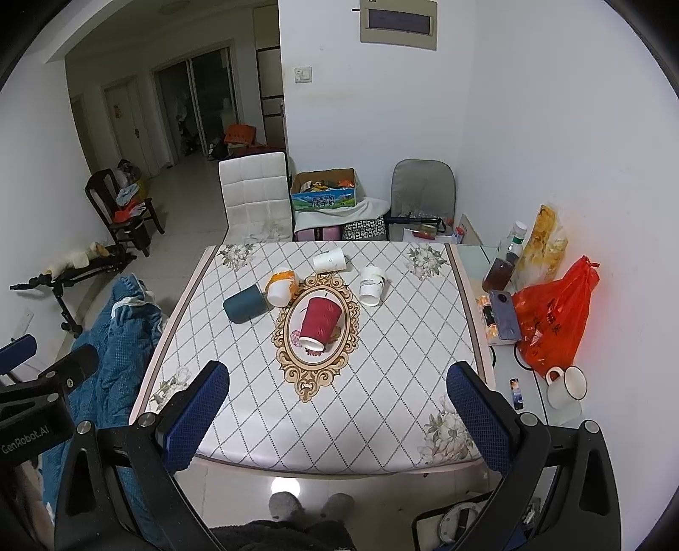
Could you estimate how far the surface at 135,174 is from the camera? A rough figure will do.
Answer: 2.7 m
Between the surface at 493,332 and the surface at 335,189, which is further from where the shot was taken?
Answer: the surface at 335,189
Which object, the surface at 144,167 or the surface at 200,327, has more distance to the camera?
Answer: the surface at 144,167
How far does the surface at 162,143 sit from the surface at 493,332? A rough figure will do.
Answer: 5.4 m
